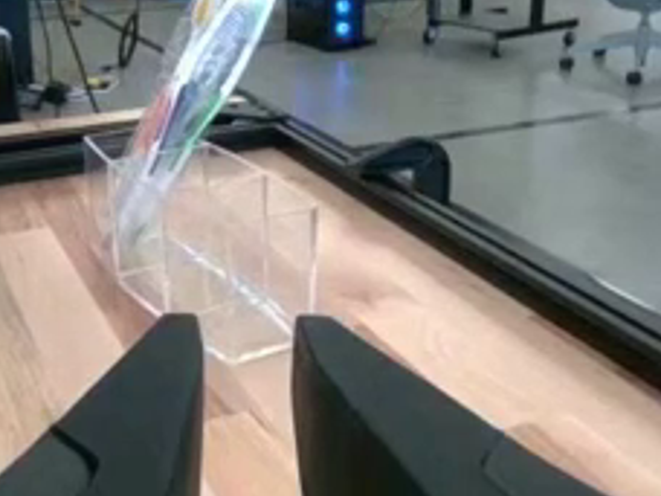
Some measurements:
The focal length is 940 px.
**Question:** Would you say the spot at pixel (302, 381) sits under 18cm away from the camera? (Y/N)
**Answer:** Y

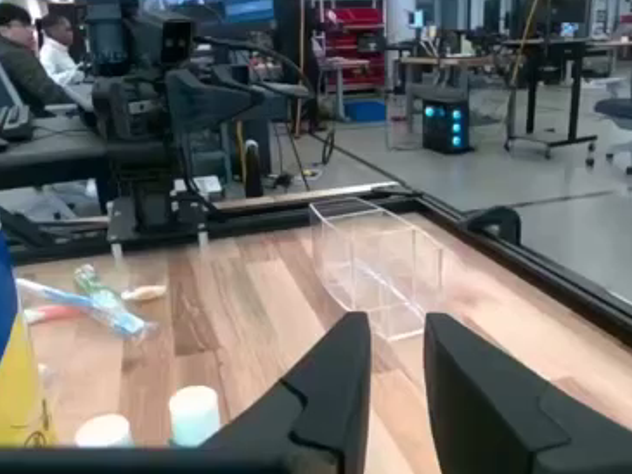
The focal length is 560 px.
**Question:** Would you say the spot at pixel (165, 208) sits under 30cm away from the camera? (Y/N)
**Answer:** N

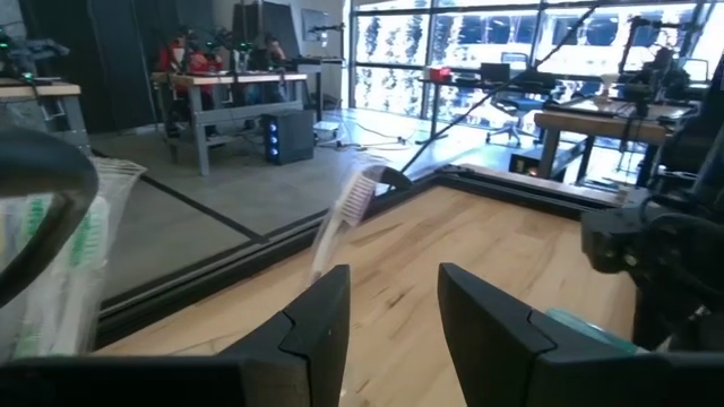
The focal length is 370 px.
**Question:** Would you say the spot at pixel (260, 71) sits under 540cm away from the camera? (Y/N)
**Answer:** Y

